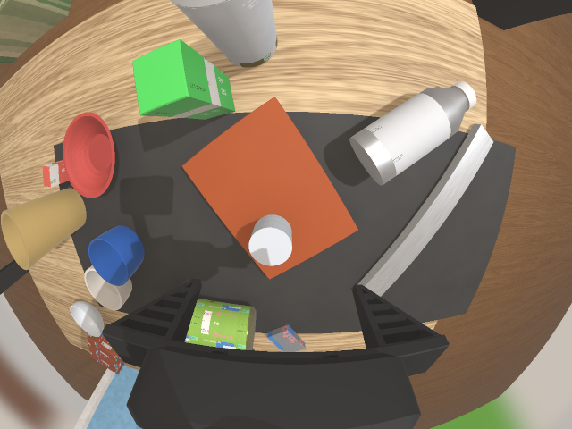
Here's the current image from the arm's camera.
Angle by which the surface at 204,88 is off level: 90 deg
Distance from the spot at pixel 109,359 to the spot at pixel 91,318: 13.3cm
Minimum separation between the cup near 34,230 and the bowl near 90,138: 3.4cm
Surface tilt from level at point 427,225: 0 deg
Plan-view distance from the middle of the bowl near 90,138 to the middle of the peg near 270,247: 23.2cm
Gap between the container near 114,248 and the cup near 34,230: 4.6cm
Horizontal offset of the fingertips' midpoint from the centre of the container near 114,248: 22.3cm
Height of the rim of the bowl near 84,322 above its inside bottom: 2.9cm
